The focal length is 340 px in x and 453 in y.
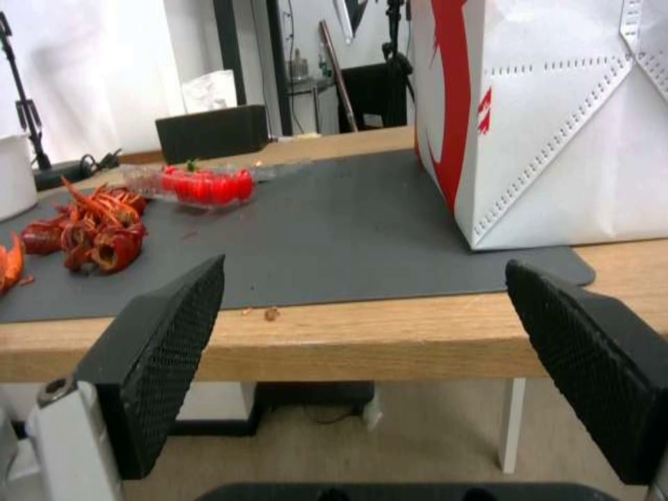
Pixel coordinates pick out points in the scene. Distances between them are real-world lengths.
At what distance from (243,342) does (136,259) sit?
0.20 m

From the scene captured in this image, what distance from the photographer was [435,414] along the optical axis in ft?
3.63

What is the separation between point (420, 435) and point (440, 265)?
0.95 meters

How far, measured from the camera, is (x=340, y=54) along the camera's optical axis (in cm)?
274.0

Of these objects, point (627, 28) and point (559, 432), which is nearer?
point (627, 28)

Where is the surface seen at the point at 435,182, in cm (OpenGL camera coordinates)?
(11.7, 6.0, -38.9)

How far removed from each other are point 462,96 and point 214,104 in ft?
2.27

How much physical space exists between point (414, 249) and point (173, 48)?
0.81m

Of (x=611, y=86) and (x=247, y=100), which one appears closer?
(x=611, y=86)

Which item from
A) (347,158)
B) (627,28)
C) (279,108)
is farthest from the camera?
(279,108)

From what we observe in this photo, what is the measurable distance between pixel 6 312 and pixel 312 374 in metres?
0.28

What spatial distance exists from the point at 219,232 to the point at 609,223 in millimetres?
333

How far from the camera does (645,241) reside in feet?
0.75

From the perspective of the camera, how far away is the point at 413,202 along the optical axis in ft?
1.13

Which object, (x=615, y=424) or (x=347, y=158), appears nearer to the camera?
(x=615, y=424)

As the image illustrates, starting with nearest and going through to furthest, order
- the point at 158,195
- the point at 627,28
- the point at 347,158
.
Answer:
the point at 627,28, the point at 158,195, the point at 347,158

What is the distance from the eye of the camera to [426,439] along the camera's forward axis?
1.04m

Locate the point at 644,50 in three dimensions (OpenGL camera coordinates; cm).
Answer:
(18.2, 8.9, -19.5)

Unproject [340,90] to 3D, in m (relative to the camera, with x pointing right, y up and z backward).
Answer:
(0.048, 0.969, -2.673)

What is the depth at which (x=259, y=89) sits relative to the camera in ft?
3.74

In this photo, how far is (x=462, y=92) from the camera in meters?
0.24

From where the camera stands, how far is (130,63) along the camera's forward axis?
0.80 m

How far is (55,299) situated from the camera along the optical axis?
288 millimetres
